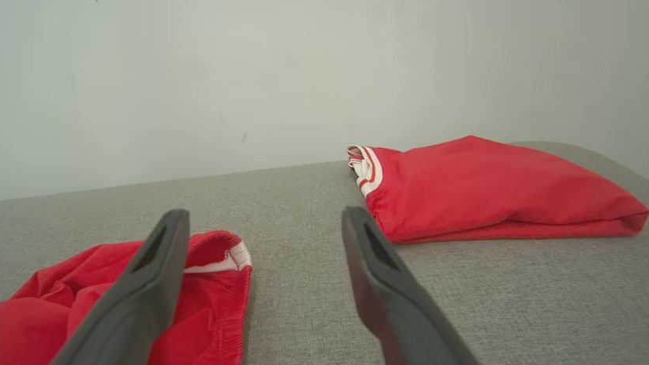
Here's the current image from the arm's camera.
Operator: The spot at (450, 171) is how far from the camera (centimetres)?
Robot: Looks like 35.2 centimetres.
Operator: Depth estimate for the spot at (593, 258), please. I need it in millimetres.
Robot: 284 millimetres, roughly.
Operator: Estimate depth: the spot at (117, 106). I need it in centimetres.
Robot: Looks like 57.5 centimetres.
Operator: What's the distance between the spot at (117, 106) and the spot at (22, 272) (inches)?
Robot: Around 13.7 inches, point to point.
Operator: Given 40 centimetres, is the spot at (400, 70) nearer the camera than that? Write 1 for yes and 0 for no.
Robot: 0
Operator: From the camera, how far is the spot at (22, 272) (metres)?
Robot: Maybe 0.297 metres.
